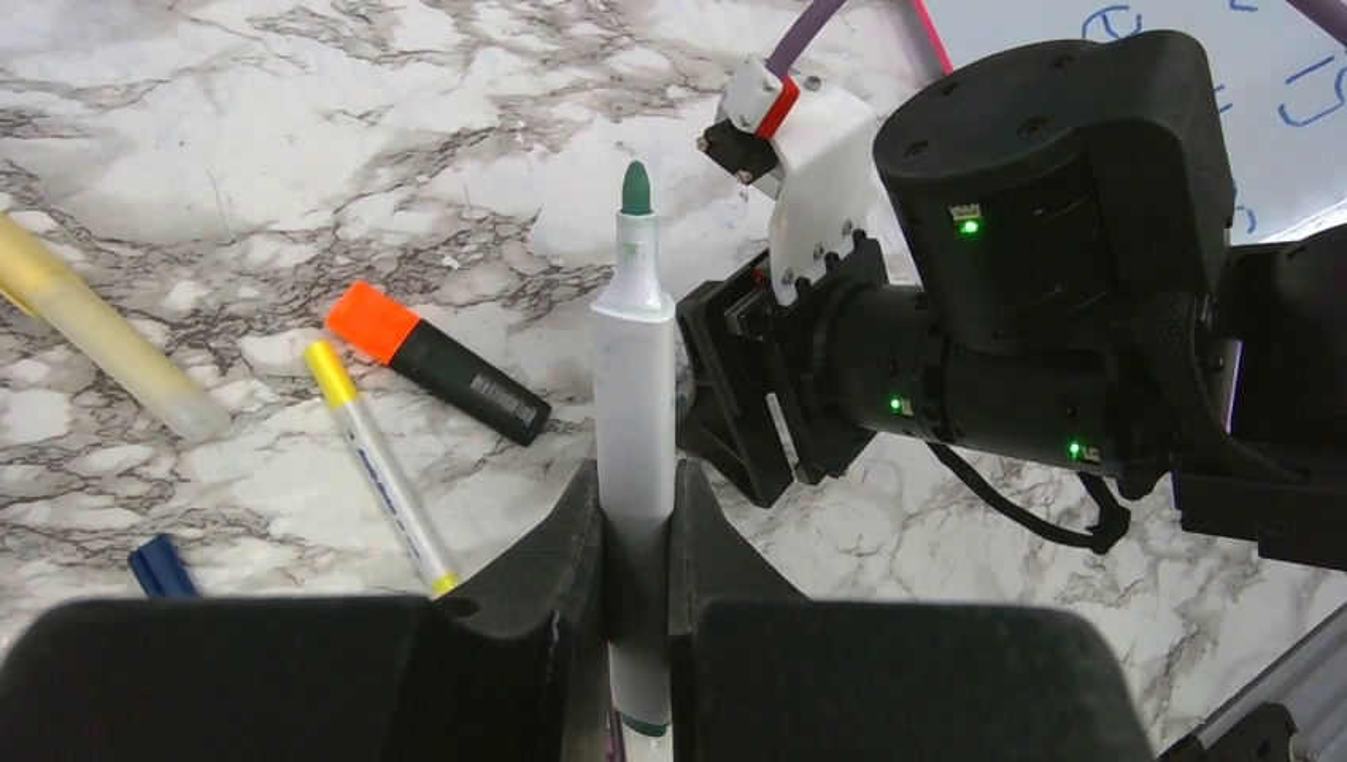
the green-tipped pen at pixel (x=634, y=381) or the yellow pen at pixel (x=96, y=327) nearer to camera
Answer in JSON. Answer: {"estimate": "green-tipped pen"}
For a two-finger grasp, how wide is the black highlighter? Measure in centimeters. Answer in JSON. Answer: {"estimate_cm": 2.5}
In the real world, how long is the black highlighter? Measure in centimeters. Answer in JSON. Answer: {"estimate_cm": 10.6}
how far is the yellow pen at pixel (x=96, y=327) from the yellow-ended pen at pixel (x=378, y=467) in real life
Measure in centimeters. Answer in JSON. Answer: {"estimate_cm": 11.5}
